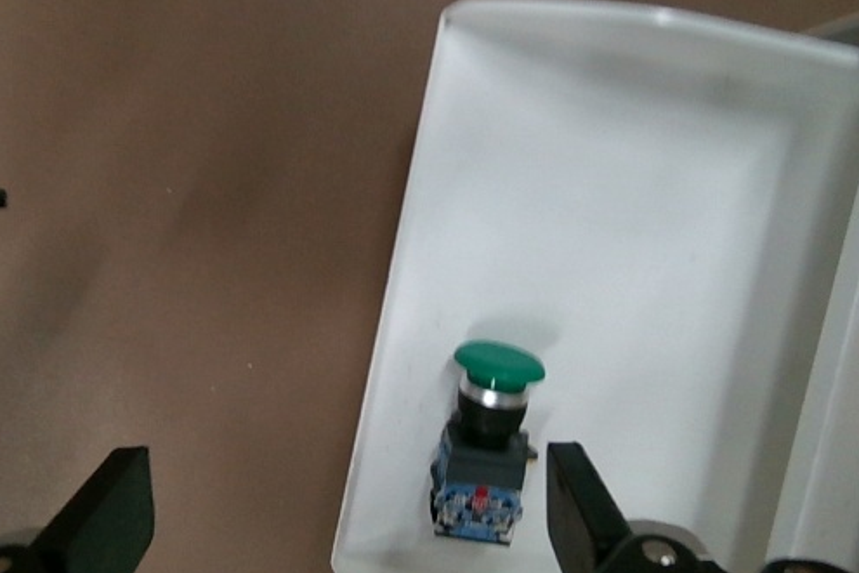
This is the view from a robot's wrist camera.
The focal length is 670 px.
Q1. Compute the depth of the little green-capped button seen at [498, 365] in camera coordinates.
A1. Close to 27.4 centimeters.

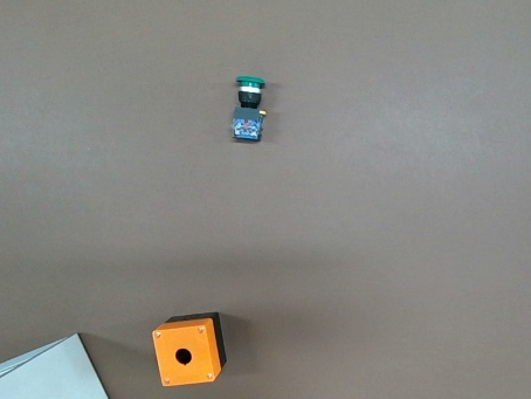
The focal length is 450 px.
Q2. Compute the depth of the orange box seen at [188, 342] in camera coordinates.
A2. Close to 59.2 centimeters.

